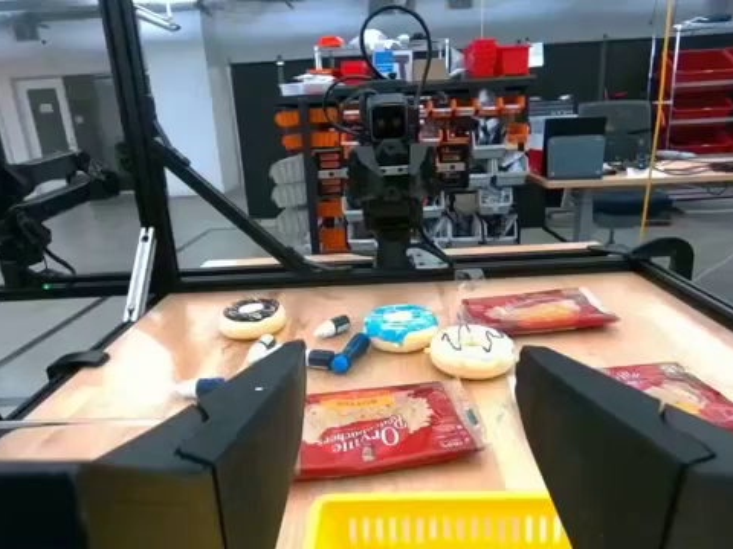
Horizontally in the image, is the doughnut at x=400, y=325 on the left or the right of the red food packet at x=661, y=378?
left
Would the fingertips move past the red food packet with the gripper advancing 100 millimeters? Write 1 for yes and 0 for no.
0
